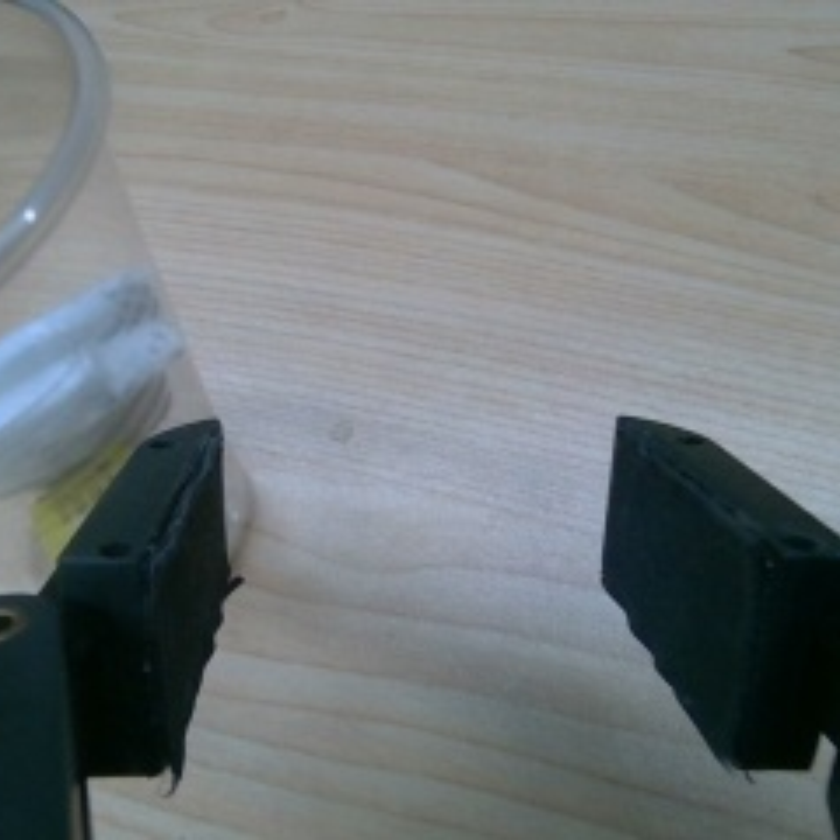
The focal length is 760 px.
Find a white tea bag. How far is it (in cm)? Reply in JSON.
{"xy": [50, 386], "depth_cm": 11.5}
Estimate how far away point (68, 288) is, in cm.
11.6
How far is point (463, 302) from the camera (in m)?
0.176
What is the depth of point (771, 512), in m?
0.075
